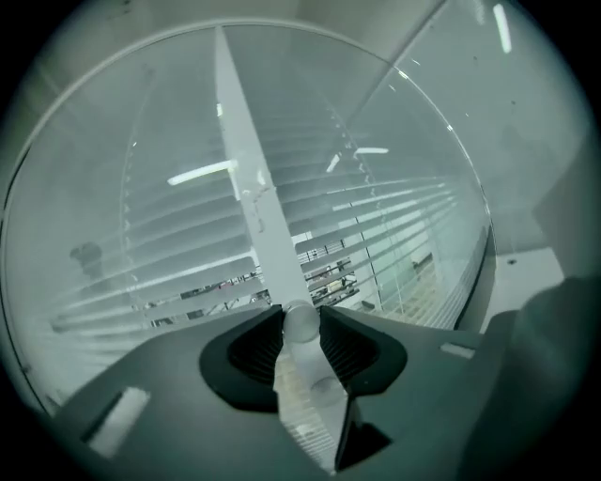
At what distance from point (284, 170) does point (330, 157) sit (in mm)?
75

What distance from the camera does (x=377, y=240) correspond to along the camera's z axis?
7.01 inches

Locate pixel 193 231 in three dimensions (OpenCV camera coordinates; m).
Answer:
(-0.101, -0.006, 0.116)

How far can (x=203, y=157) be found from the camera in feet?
0.421

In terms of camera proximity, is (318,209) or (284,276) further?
(318,209)

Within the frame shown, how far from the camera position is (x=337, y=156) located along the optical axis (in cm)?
18.8

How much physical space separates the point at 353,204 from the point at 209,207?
6.64 inches

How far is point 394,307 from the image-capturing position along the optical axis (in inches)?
6.54

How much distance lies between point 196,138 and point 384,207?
273 mm

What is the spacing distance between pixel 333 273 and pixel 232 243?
0.109 meters

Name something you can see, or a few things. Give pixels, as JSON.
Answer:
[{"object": "clear tilt wand", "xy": [312, 356]}]

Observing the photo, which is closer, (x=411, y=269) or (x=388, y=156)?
(x=411, y=269)

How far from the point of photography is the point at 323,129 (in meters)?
0.193

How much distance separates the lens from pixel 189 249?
113 millimetres

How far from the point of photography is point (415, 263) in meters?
0.193

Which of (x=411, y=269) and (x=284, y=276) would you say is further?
(x=411, y=269)

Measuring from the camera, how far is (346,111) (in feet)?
0.724

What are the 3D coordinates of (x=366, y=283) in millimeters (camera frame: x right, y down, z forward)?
(82, 56, 161)
